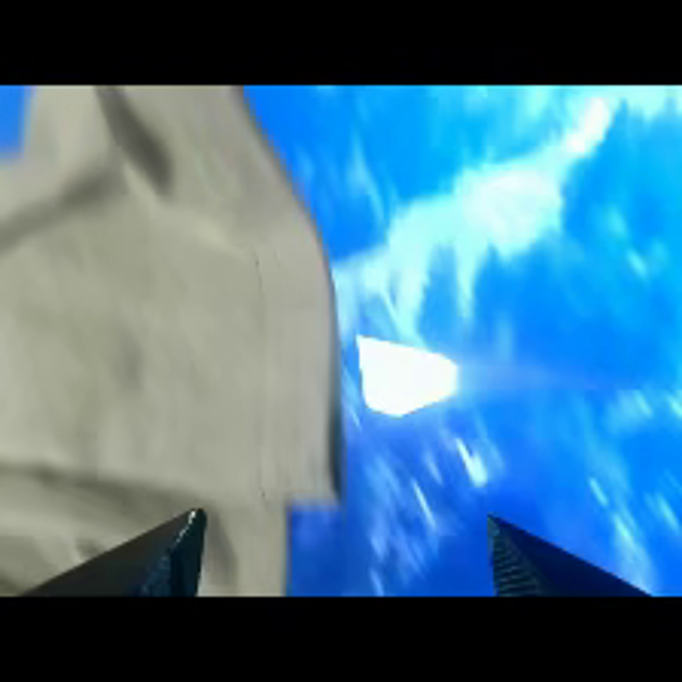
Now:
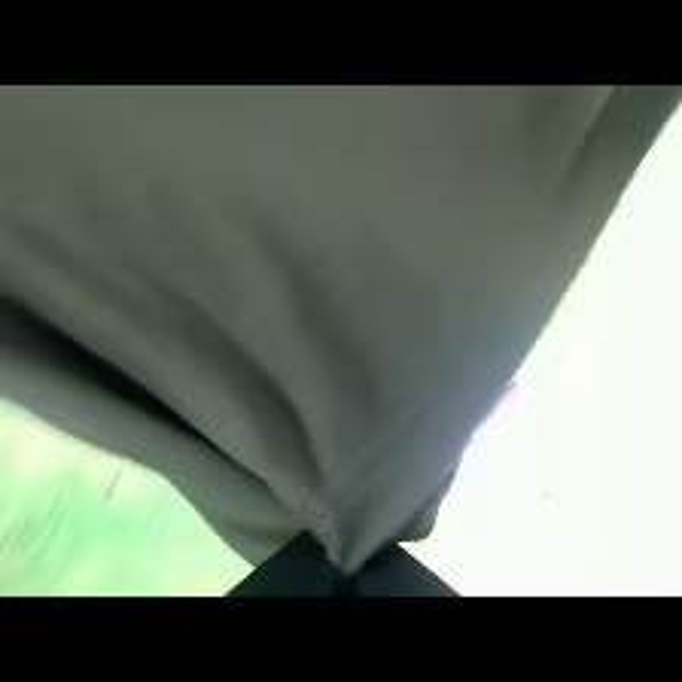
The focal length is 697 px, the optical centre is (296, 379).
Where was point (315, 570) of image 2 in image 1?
on the gripper
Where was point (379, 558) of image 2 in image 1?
on the gripper
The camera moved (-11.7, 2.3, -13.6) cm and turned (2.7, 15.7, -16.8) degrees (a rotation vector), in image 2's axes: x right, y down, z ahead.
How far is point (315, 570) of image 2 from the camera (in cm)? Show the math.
Same point in image 1: it moves with the camera, so can't triangulate
Depth ≈ 14.9 cm
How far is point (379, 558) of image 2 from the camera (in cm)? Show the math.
Same point in image 1: it moves with the camera, so can't triangulate
Depth ≈ 15.2 cm
